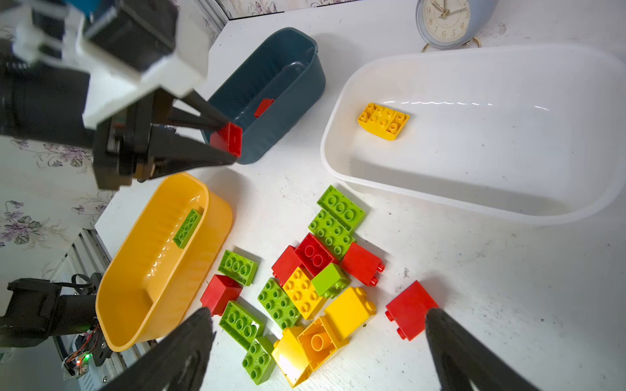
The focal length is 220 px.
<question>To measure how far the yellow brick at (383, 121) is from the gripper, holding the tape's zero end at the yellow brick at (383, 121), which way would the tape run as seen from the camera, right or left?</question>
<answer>Left</answer>
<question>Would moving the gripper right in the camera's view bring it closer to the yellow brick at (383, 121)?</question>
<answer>Yes</answer>
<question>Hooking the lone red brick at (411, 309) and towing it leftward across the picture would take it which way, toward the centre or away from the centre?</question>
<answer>Toward the centre</answer>
